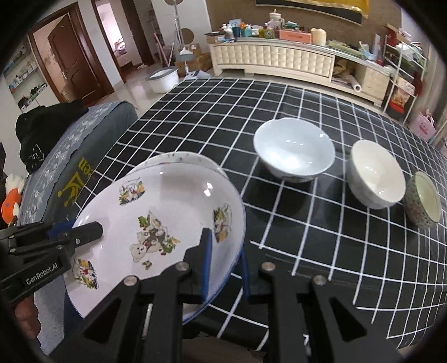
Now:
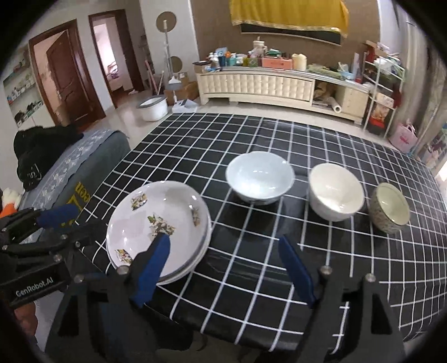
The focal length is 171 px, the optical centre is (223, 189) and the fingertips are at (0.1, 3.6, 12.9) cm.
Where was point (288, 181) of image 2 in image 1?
[328, 157]
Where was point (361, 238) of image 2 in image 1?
[395, 230]
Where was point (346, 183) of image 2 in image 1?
[384, 166]
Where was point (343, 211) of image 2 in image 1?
[386, 198]
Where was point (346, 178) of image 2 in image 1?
[385, 160]
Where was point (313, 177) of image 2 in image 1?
[354, 154]
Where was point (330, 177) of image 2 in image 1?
[370, 157]
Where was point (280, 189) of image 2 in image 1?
[317, 165]
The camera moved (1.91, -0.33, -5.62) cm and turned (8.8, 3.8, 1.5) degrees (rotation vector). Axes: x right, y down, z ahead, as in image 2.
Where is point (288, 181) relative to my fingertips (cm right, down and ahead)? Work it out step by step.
Same point in image 1: (328, 157)
Lens distortion: too large to triangulate
Estimated depth ≈ 25.8 cm
Right of the camera ≈ 10.3 cm
Down from the camera ≈ -1.3 cm
From the fingertips = (right, down, depth) − fingertips = (10.3, -1.3, 25.8) − (0.1, 3.6, 12.9) = (10.2, -4.9, 12.9) cm
Between the fingers? no
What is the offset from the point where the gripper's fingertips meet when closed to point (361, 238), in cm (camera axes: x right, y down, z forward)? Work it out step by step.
Same point in image 1: (395, 230)
Lens distortion: too large to triangulate
Estimated depth ≈ 21.8 cm
Right of the camera ≈ 24.1 cm
Down from the camera ≈ 8.5 cm
From the fingertips = (right, down, depth) − fingertips = (24.1, 8.5, 21.8) − (0.1, 3.6, 12.9) = (24.0, 4.9, 8.9) cm
Between the fingers? no
